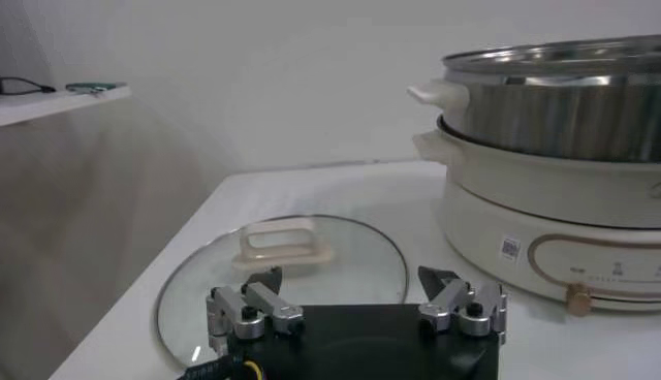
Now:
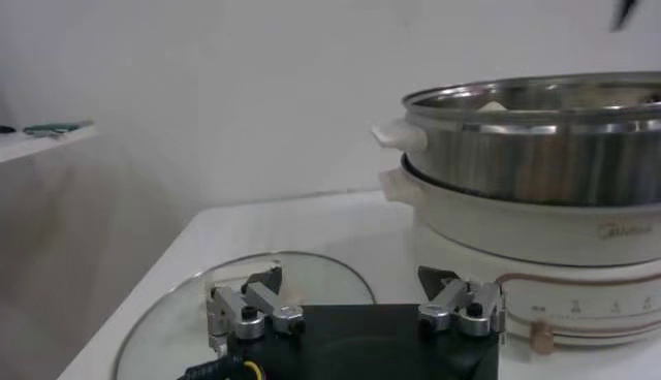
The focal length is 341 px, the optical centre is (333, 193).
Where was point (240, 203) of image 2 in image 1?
[267, 170]
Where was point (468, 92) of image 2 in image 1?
[510, 56]
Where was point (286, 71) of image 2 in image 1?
[318, 36]
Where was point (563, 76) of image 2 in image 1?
[614, 40]
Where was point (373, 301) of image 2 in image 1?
[403, 265]
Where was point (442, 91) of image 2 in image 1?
[484, 54]
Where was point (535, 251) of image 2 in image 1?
[577, 210]
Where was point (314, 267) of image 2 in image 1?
[342, 230]
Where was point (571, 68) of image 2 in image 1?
[620, 36]
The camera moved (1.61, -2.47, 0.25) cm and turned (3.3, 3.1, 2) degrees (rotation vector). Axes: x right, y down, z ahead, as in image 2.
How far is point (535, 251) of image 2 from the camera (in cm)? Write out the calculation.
Same point in image 1: (577, 210)
Lens distortion: small
With the camera's turn undone = (577, 210) rotated by (-3.3, -3.1, -2) degrees = (552, 221)
Parallax in y = 221 - 251 = -30 px
Pixels from centre = 221 - 193 = 28 px
Depth = (focal length × move down - pixels from centre × move ahead) / parallax = (341 × (-2.47) - 28 × 0.25) / (-30) = (-842.27 - 7) / (-30) = -849.27 / (-30) = 28.3 cm
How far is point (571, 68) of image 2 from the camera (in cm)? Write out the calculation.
Same point in image 1: (620, 36)
Lens distortion: small
With the camera's turn undone = (620, 36) rotated by (-3.3, -3.1, -2) degrees = (579, 56)
Parallax in y = 56 - 68 = -12 px
Pixels from centre = 56 - 193 = -137 px
Depth = (focal length × move down - pixels from centre × move ahead) / parallax = (341 × (-2.47) - (-137) × 0.25) / (-12) = (-842.27 - (-34.25)) / (-12) = -808.02 / (-12) = 67.3 cm
